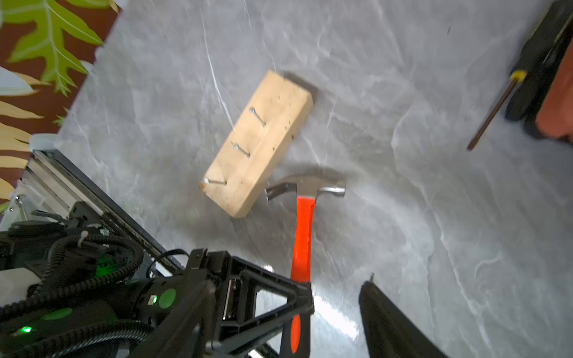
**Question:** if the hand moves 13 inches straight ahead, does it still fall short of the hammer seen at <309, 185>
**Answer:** No

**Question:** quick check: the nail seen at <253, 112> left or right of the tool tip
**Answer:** Easy: left.

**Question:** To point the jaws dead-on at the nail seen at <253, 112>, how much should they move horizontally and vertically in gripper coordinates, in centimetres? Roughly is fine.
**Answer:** The alignment correction needed for the nail seen at <253, 112> in gripper coordinates is 5 centimetres left and 4 centimetres up.

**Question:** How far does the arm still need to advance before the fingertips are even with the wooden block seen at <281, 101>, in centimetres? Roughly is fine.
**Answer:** Approximately 25 centimetres.

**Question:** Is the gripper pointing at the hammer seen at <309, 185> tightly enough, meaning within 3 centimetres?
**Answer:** No

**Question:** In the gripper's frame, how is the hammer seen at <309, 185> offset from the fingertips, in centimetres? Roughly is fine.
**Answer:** The gripper should go 3 centimetres right, 5 centimetres down and 20 centimetres forward.

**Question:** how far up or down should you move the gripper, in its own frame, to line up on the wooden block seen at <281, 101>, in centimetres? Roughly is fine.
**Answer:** Shift 5 centimetres up.

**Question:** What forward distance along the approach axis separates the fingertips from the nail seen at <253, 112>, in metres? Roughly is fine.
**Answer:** Around 0.24 metres forward.

